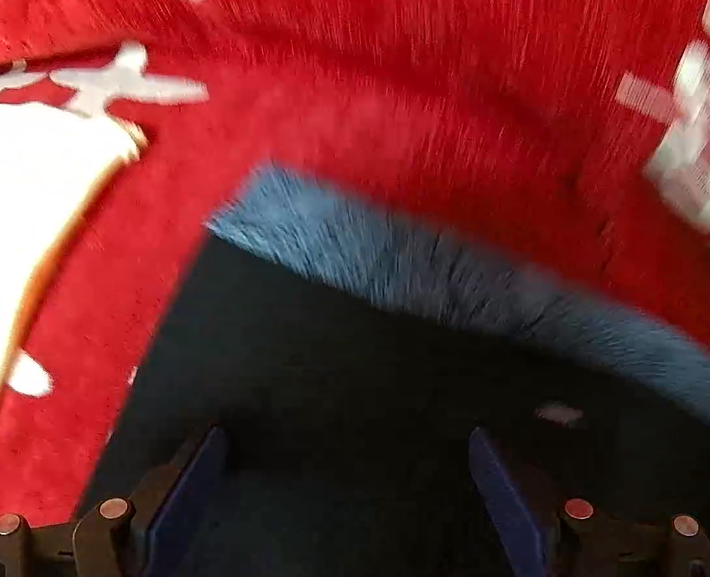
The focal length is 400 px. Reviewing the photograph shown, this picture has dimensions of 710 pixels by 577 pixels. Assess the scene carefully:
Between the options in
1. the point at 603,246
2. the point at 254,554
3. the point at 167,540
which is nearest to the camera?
the point at 167,540

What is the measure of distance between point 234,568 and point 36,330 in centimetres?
14.7

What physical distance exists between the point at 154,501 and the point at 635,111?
0.759 ft

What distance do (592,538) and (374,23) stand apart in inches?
7.87

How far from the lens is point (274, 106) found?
21.6 cm

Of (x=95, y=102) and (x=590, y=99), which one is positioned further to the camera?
(x=95, y=102)

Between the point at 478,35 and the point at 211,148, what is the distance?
5.81 inches

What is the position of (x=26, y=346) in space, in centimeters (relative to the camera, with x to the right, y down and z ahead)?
(-16.3, 2.4, 14.9)

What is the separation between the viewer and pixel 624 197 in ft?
0.61

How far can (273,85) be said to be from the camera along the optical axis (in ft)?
0.72

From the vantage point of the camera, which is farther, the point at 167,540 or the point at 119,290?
the point at 119,290

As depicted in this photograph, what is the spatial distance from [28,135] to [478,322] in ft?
0.97

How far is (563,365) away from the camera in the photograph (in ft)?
0.49

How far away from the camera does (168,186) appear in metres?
0.19

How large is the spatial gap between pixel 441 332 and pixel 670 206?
0.16 meters

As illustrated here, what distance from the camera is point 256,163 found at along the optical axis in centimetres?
19.9

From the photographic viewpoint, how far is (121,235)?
6.98 inches

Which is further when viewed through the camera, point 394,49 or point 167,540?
point 394,49

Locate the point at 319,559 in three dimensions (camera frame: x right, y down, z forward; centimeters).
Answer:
(-1.2, 9.2, 11.5)

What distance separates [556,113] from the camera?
6.39 inches

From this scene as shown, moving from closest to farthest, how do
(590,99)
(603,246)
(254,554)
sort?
(254,554)
(590,99)
(603,246)

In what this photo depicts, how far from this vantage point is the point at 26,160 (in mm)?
182

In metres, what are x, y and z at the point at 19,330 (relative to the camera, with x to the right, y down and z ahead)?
(-0.166, 0.016, 0.148)
